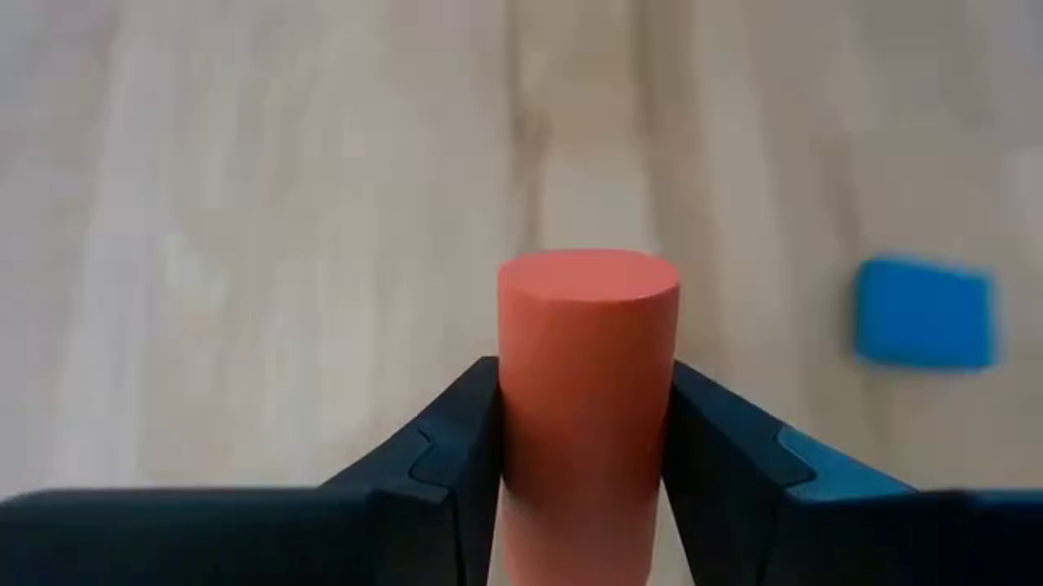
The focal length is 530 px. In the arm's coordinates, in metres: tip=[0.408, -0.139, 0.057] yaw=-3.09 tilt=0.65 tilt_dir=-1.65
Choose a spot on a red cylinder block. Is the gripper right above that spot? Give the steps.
Red cylinder block: pixel (587, 349)
Where the gripper would land: (574, 390)
Gap right in the picture ≈ -0.005 m, after correcting for the viewing angle (in raw pixels, the point is right of the landing spot)
Gap up in the picture ≈ 0.001 m
Picture right, in the arm's axes = (cos(yaw), sin(yaw)) = (cos(-3.09), sin(-3.09)) = (-0.999, -0.052)
Picture up, in the arm's axes = (-sin(yaw), cos(yaw)) = (0.052, -0.999)
Move = gap right · picture right + gap up · picture up = -0.005 · (-0.999, -0.052) + 0.001 · (0.052, -0.999) = (0.005, -0.001) m
Target = tip + move = (0.408, -0.139) + (0.005, -0.001) = (0.413, -0.140) m
Distance to move = √(0.005² + (-0.001)²) = 0.005 m
Lined up (within 0.02 m)? 0.005 < 0.02, so yes
